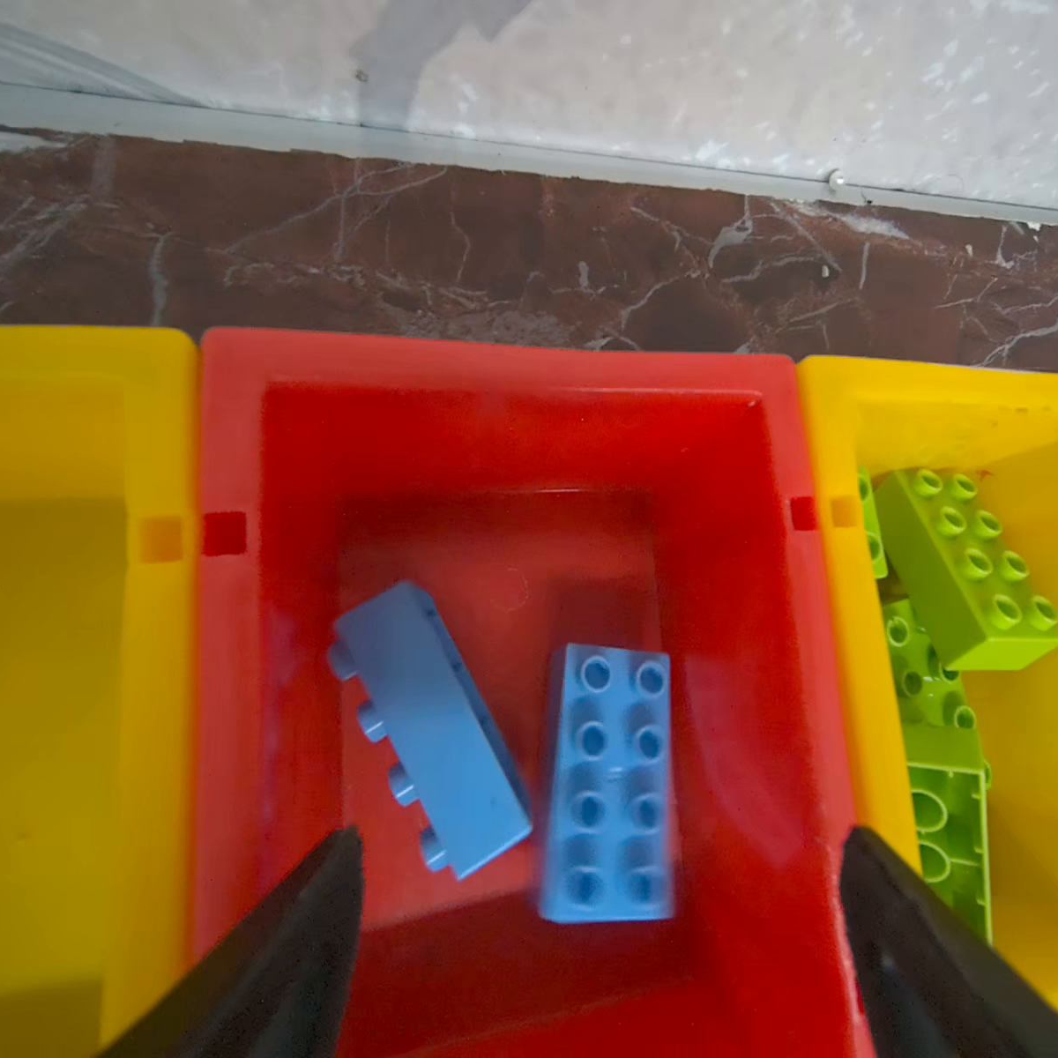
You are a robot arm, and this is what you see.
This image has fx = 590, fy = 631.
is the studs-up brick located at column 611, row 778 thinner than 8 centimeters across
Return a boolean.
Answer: True
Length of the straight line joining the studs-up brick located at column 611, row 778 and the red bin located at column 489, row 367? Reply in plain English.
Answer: 9.9 centimeters
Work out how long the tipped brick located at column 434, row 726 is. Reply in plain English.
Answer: It comes to about 6.5 centimeters.
